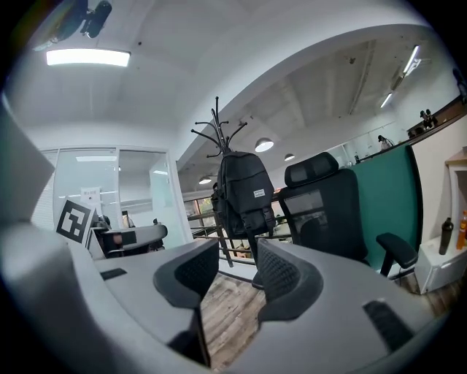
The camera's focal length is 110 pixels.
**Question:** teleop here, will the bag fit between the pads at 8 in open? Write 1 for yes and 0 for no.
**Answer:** 0

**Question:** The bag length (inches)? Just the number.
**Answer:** 16.1

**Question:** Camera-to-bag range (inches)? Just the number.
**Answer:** 19.4

